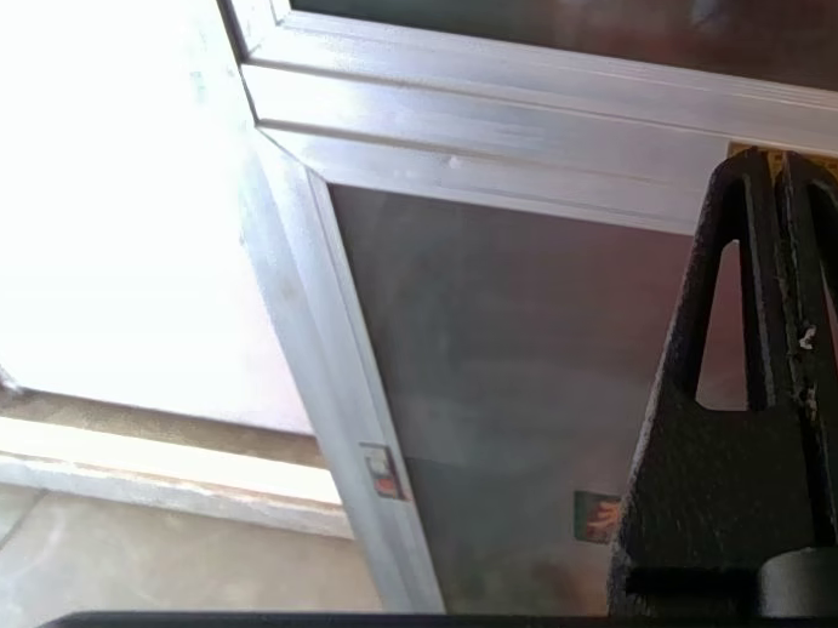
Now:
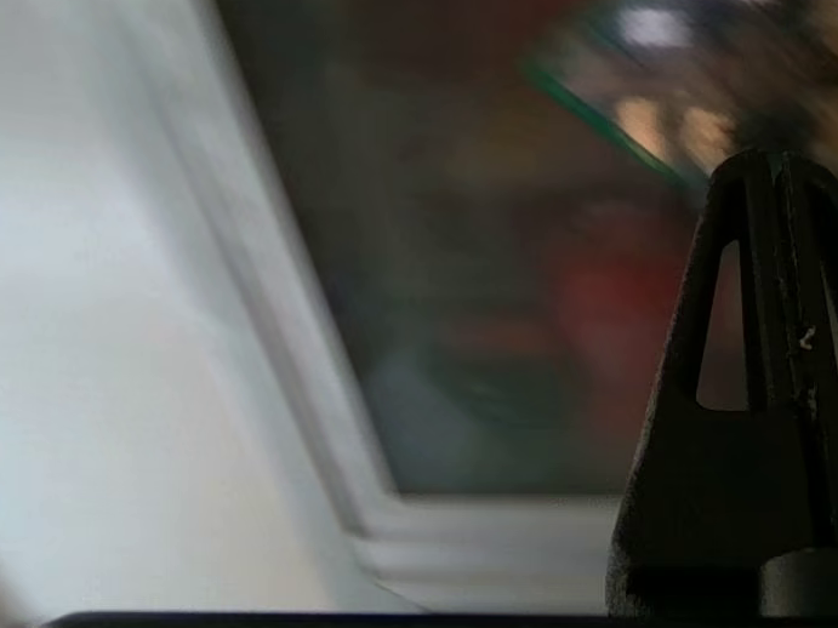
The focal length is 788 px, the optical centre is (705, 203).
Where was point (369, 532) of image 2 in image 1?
[262, 60]
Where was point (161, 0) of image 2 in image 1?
out of view
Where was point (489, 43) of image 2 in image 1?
out of view
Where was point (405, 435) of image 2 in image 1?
out of view
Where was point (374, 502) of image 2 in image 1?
[270, 13]
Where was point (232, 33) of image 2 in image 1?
out of view
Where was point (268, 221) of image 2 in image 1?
out of view
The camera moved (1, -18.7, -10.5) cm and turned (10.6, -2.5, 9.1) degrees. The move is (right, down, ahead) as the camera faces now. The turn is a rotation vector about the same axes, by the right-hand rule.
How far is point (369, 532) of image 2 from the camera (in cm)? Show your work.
Match in image 1: (262, 60)
Lens distortion: small
Corrected for the turn = (262, 60) rotated by (-10.6, 2.5, -9.1) degrees = (304, 275)
Shift in y = 275 - 532 = -257 px
Pixels from centre = 275 - 203 = 72 px
Depth = (focal length · move down - pixels from centre · move ahead) / shift = (788 · (-18.7) - 72 · (-10.5)) / (-257) = (-14735.6 - (-756)) / (-257) = -13979.6 / (-257) = 54.4 cm
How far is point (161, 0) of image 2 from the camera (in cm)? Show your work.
Match in image 1: out of view, so can't triangulate
Estimated depth ≈ 35.8 cm
